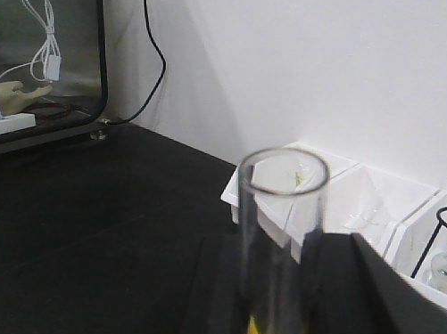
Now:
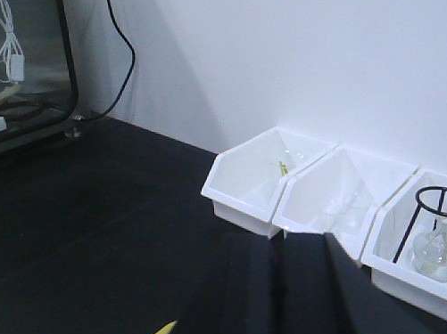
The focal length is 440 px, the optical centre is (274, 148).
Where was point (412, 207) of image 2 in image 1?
[431, 226]
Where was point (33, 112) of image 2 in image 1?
[63, 112]
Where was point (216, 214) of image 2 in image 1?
[233, 218]
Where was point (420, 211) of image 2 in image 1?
[440, 230]
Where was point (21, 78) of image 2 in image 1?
[56, 78]
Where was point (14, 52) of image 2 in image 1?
[52, 53]
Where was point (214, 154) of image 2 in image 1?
[234, 166]
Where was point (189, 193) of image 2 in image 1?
[209, 198]
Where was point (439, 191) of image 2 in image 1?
out of view
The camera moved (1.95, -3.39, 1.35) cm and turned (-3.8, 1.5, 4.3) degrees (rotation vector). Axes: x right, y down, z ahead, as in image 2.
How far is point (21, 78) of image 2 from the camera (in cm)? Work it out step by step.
Same point in image 1: (56, 78)
Lens distortion: small
Without the rotation = (56, 78) rotated by (3.8, -1.5, -4.3) degrees = (33, 64)
Parallax in y = 64 − 78 = -14 px
Pixels from centre = 64 − 148 = -84 px
Depth = (focal length × move down − pixels from centre × move ahead) / parallax = (440 × (-3.39) − (-84) × 1.35) / (-14) = (-1491.6 − (-113.4)) / (-14) = -1378.2 / (-14) = 98.4 cm
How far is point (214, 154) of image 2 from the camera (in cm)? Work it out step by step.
Same point in image 1: (234, 166)
Lens distortion: small
Without the rotation = (234, 166) rotated by (3.8, -1.5, -4.3) degrees = (223, 140)
Parallax in y = 140 − 154 = -14 px
Pixels from centre = 140 − 148 = -8 px
Depth = (focal length × move down − pixels from centre × move ahead) / parallax = (440 × (-3.39) − (-8) × 1.35) / (-14) = (-1491.6 − (-10.8)) / (-14) = -1480.8 / (-14) = 105.8 cm
